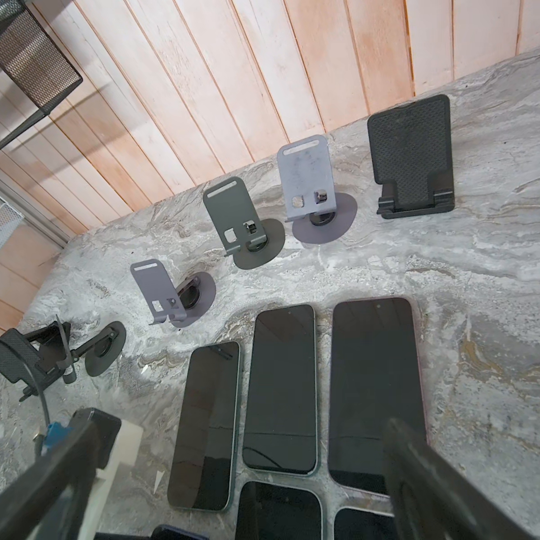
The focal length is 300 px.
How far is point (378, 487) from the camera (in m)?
0.218
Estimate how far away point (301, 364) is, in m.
0.299
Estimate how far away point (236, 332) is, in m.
0.373
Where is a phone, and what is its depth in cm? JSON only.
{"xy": [278, 447], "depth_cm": 26.9}
